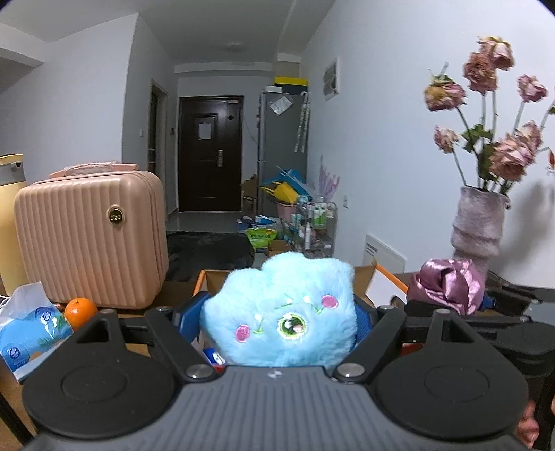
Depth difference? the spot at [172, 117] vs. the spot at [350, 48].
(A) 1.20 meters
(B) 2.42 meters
(B)
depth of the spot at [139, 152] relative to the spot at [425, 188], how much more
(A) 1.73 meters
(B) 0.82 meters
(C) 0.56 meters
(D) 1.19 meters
(A)
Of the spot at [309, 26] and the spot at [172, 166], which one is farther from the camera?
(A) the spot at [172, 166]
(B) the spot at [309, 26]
(A)
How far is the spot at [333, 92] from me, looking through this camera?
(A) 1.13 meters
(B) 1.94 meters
(B)
